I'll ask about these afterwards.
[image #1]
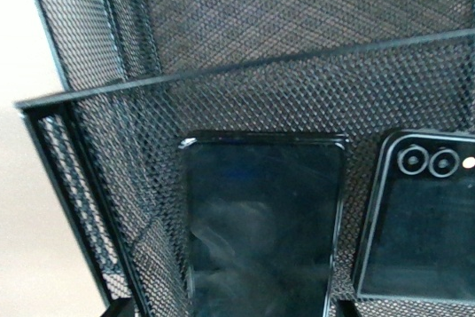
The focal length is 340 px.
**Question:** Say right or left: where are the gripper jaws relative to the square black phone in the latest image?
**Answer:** left

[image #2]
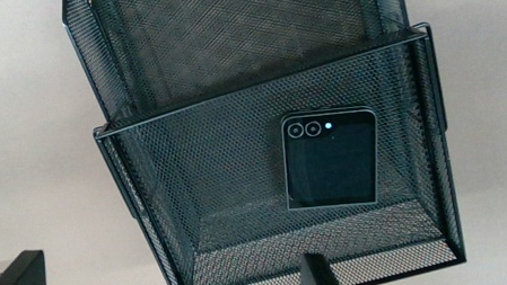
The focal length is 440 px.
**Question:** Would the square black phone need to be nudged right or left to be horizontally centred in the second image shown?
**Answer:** left

